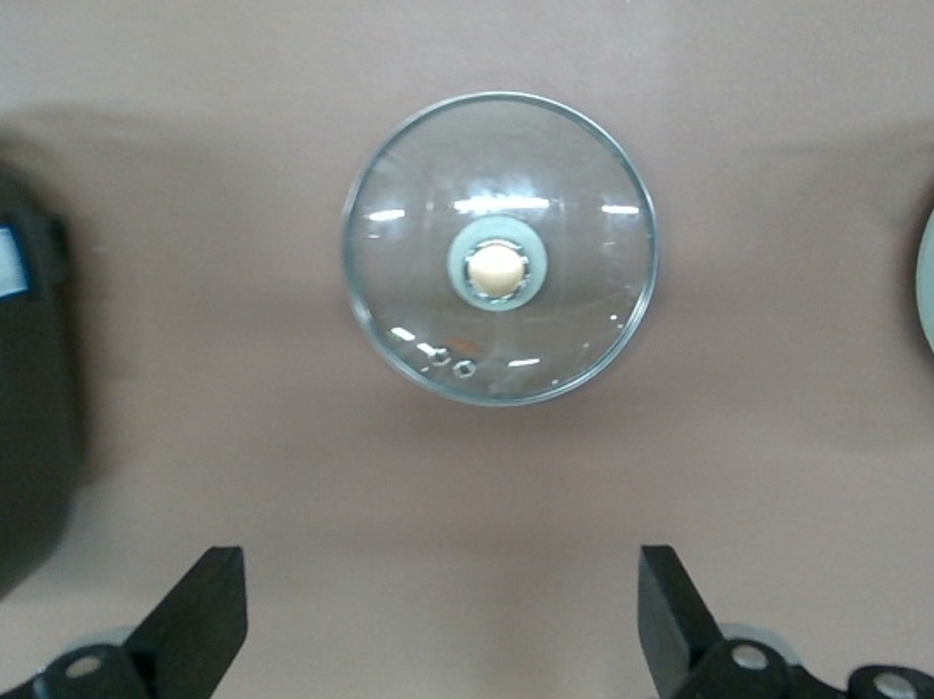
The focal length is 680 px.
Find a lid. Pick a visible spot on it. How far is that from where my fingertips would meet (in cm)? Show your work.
Where the fingertips would meet: at (444, 561), depth ≈ 16.4 cm
Lid: at (502, 231), depth ≈ 48.1 cm
Ahead = object depth - fingertip depth = 48.1 - 16.4 = 31.7 cm
Right of the fingertips ≈ 2.2 cm
Down from the fingertips ≈ -11.6 cm
Total distance = sqrt(ahead^2 + right^2 + down^2) = sqrt(31.7^2 + 2.2^2 + (-11.6)^2) = 33.8 cm
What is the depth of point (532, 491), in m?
0.557
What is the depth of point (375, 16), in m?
0.480
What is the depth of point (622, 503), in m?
0.556
